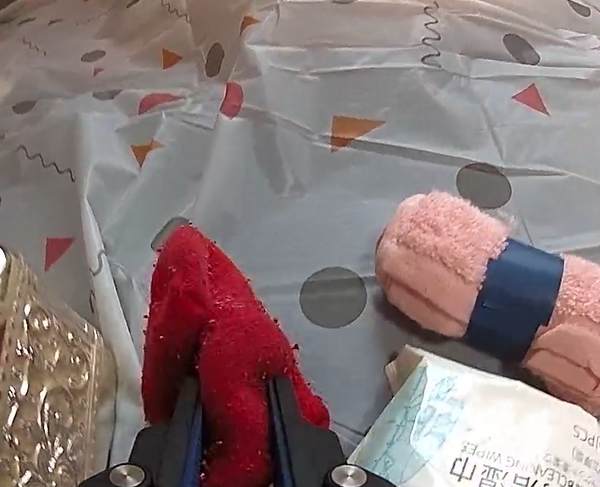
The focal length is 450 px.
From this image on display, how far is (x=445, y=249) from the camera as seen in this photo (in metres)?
0.17

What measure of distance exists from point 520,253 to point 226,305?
0.12 m

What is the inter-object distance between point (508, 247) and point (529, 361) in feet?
0.15

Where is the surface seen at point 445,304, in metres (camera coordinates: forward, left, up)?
(0.168, -0.057, -0.023)

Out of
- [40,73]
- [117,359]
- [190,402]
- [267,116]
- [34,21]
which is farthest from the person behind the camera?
[34,21]

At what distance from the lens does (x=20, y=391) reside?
11.8cm

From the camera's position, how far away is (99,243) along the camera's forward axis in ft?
0.72

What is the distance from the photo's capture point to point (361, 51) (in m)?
0.27

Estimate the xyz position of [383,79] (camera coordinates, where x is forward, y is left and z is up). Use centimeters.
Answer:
(26.4, -5.4, 10.1)

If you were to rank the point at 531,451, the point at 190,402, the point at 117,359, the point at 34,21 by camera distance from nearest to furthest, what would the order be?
the point at 190,402 < the point at 531,451 < the point at 117,359 < the point at 34,21

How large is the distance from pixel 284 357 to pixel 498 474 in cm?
7.9

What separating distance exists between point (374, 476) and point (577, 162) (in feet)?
0.76

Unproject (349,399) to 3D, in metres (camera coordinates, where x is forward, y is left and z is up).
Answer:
(0.178, -0.022, -0.064)

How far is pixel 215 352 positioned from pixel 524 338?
4.74 inches

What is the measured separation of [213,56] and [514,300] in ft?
1.03

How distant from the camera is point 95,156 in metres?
0.27

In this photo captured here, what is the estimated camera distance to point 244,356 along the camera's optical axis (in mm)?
96

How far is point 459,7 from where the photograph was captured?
29.0 centimetres

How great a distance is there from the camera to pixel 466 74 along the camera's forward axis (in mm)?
269

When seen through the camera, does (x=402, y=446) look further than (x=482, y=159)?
No

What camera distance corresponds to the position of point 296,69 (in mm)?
264

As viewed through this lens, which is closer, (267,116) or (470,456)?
(470,456)
